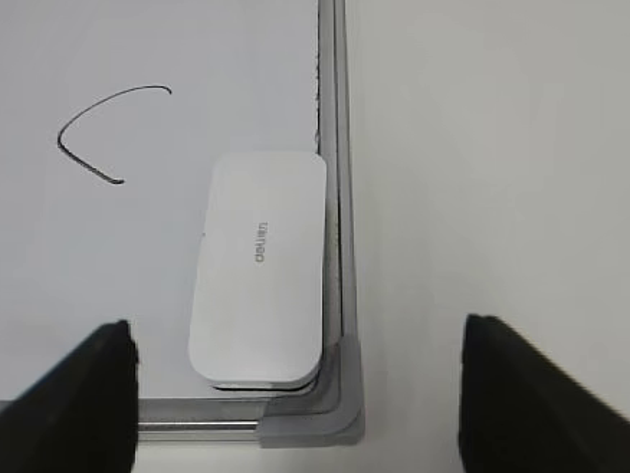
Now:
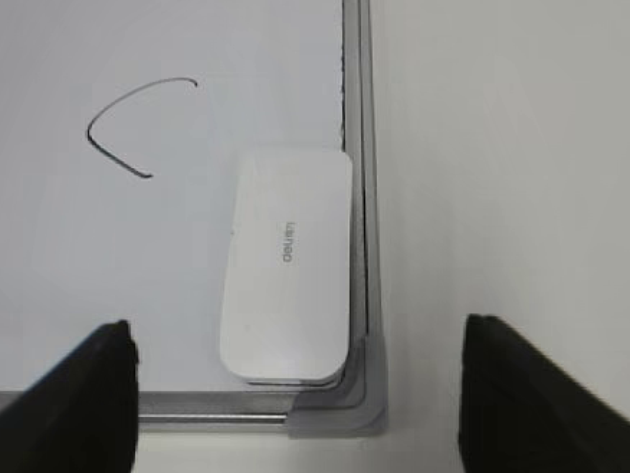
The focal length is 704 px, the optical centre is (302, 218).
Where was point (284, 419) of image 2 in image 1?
[255, 425]
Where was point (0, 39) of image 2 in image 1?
out of view
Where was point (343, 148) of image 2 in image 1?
[318, 152]
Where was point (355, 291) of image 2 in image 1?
[330, 294]
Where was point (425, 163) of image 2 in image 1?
[400, 168]
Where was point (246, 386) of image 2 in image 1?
[218, 392]
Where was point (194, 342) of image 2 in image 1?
[164, 349]
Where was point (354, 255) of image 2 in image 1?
[329, 258]
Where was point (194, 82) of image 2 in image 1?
[167, 89]
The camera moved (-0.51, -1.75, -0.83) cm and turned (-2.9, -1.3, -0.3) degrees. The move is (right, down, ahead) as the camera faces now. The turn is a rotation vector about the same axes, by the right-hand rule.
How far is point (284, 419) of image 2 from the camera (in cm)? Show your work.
Same point in image 1: (255, 425)
Lens distortion: small
With the camera's turn undone = (255, 425) rotated by (2.9, 1.3, 0.3) degrees = (271, 386)
Shift in y = 386 - 419 = -33 px
Pixels from centre = 386 - 218 = 168 px
Depth = (focal length * move down - pixels from centre * move ahead) / shift = (704 * (-1.75) - 168 * (-0.83)) / (-33) = (-1232 - (-139.44)) / (-33) = -1092.56 / (-33) = 33.1 cm
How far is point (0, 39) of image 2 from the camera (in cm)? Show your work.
Same point in image 1: out of view, so can't triangulate
Depth: about 49.9 cm
